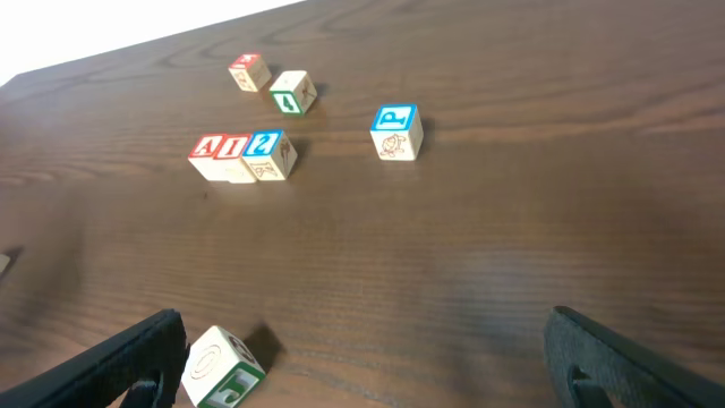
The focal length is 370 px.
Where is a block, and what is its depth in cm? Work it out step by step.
Location: (397, 130)
Opposite edges: (397, 104), (397, 160)
Size in pixels = 160 - 104 = 56 px
Physical size ≈ 4.1 cm
Depth = focal length · physical size / size in pixels = 370 · 4.1 / 56 = 27.1 cm
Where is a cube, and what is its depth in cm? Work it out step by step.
Location: (292, 91)
Opposite edges: (284, 73), (304, 112)
Size in pixels = √((304 - 284)² + (112 - 73)²) = 44 px
Physical size ≈ 4.4 cm
Depth = focal length · physical size / size in pixels = 370 · 4.4 / 44 = 37.0 cm
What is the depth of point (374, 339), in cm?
20.4
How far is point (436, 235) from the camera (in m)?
0.234
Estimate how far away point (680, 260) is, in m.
0.182
